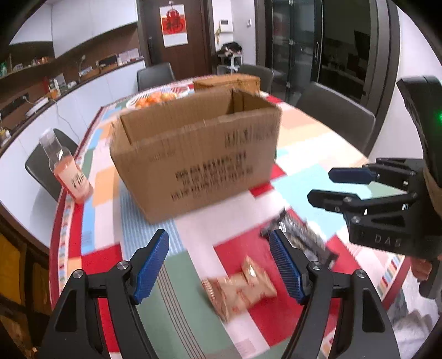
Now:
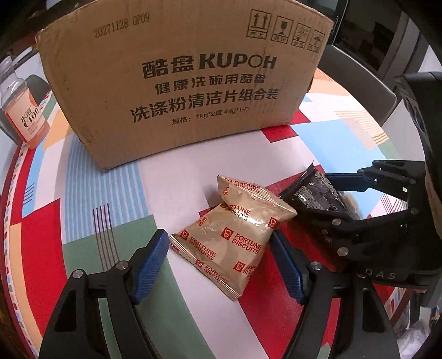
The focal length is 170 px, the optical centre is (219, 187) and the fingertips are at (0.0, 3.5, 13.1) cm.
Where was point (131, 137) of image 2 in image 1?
[171, 207]
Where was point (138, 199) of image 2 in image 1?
[177, 240]
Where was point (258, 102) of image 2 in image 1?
[241, 177]
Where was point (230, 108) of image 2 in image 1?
[225, 184]
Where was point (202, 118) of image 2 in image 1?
[209, 193]
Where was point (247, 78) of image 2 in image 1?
[231, 167]
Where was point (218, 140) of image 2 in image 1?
[222, 201]
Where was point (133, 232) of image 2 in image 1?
[176, 260]
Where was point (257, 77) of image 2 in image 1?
[237, 165]
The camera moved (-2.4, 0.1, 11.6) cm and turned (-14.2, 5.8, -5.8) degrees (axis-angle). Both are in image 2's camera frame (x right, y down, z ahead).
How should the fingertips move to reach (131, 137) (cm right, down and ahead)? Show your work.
Match in image 1: (171, 207)
Lens distortion: too large to triangulate
Estimated depth ≈ 12.7 cm
Right of the camera ≈ -7.5 cm
Down from the camera ≈ -4.3 cm
Offset = (right, down, depth) - fingertips = (-7.5, -4.3, 12.7) - (0.0, 3.5, 13.1) = (-7.5, -7.8, -0.4) cm
Would closing now pinch that exact spot? no
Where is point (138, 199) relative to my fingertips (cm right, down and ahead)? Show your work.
Match in image 1: (177, 240)
Lens distortion: too large to triangulate
Estimated depth ≈ 14.0 cm
Right of the camera ≈ -7.2 cm
Down from the camera ≈ 1.0 cm
Offset = (right, down, depth) - fingertips = (-7.2, 1.0, 14.0) - (0.0, 3.5, 13.1) = (-7.2, -2.5, 0.9) cm
Would closing now pinch that exact spot? no
